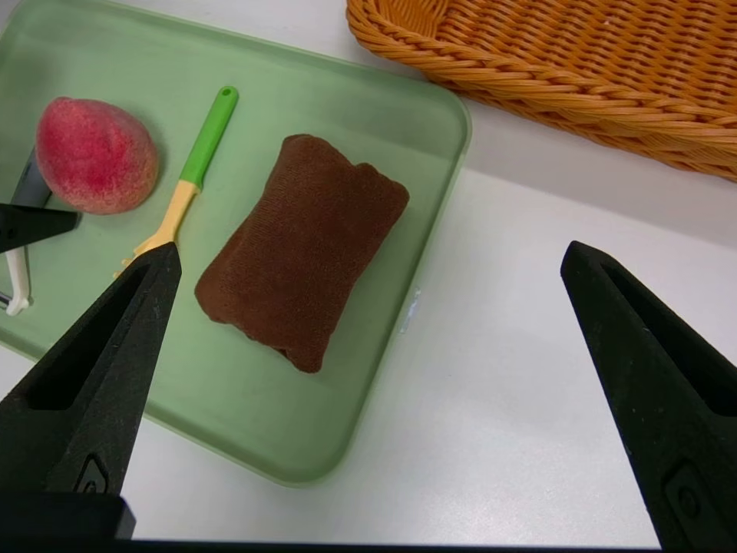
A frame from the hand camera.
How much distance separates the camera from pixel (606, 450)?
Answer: I'd estimate 28.8cm.
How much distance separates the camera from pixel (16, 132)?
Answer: I'd estimate 37.0cm.
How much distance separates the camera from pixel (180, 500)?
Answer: I'd estimate 30.0cm.
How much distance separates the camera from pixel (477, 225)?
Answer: I'd estimate 32.4cm.
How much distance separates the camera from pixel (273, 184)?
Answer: I'd estimate 27.5cm.
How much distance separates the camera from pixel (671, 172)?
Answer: I'd estimate 32.1cm.
